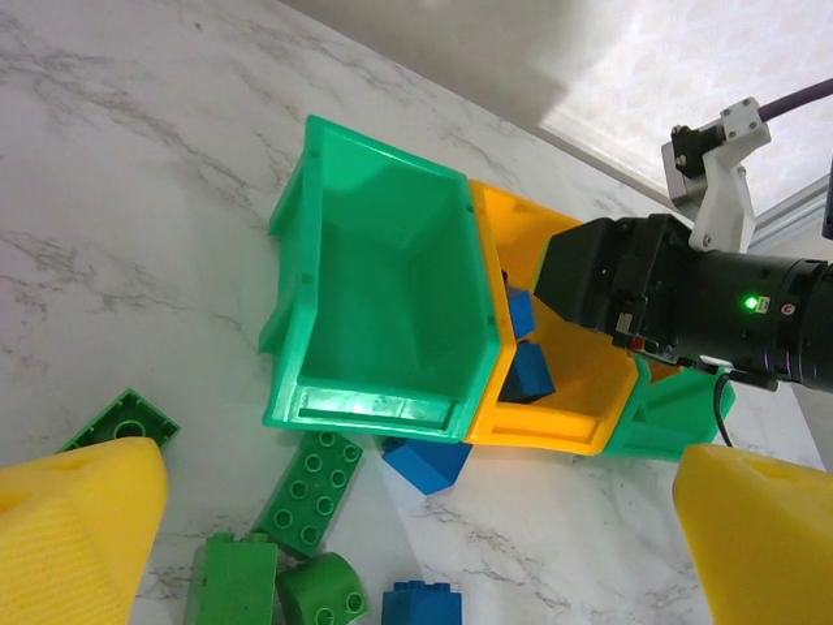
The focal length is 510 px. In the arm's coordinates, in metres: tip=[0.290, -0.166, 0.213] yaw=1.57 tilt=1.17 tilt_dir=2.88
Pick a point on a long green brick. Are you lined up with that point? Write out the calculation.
Long green brick: at (232, 573)
Where the gripper would land if lowered vertically: (213, 561)
Gap right in the image ≈ 0.008 m
Gap up in the image ≈ -0.004 m
Image right, in the arm's axes = (cos(yaw), sin(yaw)) = (cos(1.57), sin(1.57)) = (0.001, 1.000)
Image up, in the arm's axes = (-sin(yaw), cos(yaw)) = (-1.000, 0.001)
Move = gap right · image right + gap up · image up = 0.008 · (0.001, 1.000) + (-0.004) · (-1.000, 0.001) = (0.004, 0.008) m
Target = tip + move = (0.290, -0.166) + (0.004, 0.008) = (0.294, -0.158) m
Distance to move = √(0.004² + 0.008²) = 0.009 m
Lined up (within 0.02 m)? 0.009 < 0.02, so yes
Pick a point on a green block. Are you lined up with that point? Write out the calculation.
Green block: at (296, 514)
Where the gripper would land if lowered vertically: (213, 561)
Gap right in the image ≈ 0.037 m
Gap up in the image ≈ 0.026 m
Image right, in the arm's axes = (cos(yaw), sin(yaw)) = (cos(1.57), sin(1.57)) = (0.001, 1.000)
Image up, in the arm's axes = (-sin(yaw), cos(yaw)) = (-1.000, 0.001)
Move = gap right · image right + gap up · image up = 0.037 · (0.001, 1.000) + 0.026 · (-1.000, 0.001) = (-0.026, 0.037) m
Target = tip + move = (0.290, -0.166) + (-0.026, 0.037) = (0.264, -0.129) m
Distance to move = √((-0.026)² + 0.037²) = 0.045 m
Lined up (within 0.02 m)? 0.045 ≥ 0.02, so no
